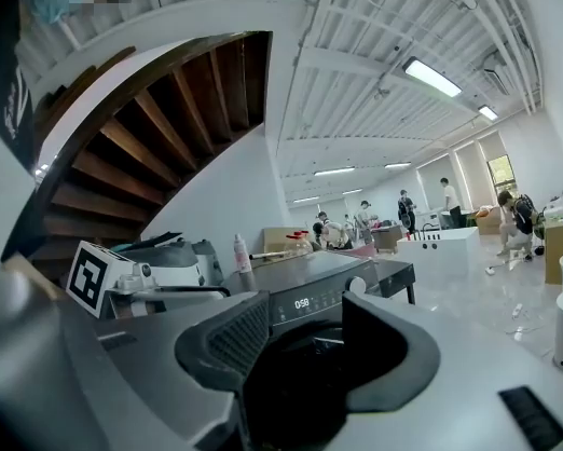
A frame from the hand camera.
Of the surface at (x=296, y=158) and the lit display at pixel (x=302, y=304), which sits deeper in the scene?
The surface at (x=296, y=158)
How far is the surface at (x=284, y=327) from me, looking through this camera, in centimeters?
~44.7 cm
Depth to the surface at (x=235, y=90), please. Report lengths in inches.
~49.0 in
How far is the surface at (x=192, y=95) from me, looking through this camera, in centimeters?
~105.0 cm
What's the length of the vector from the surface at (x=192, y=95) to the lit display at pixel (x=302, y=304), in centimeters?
~164.2 cm
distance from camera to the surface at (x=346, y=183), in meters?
~4.774 m
